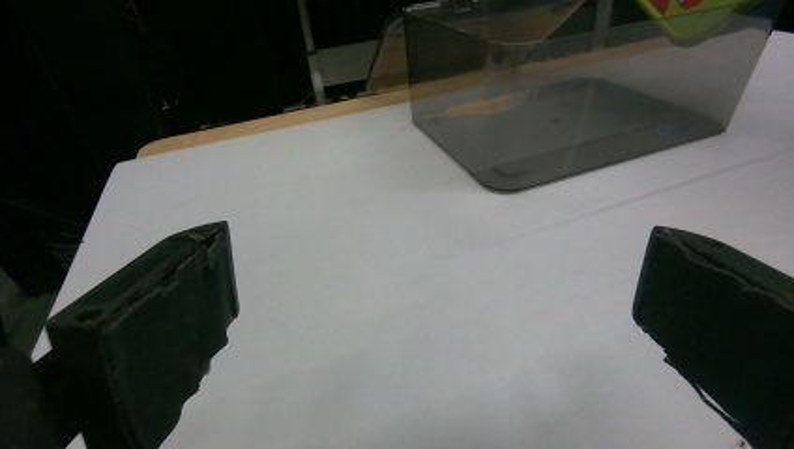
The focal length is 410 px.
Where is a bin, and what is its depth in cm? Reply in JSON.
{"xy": [562, 103], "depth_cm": 25.1}
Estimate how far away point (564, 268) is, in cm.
22.1
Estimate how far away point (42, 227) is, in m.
1.104
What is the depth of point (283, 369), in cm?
18.4
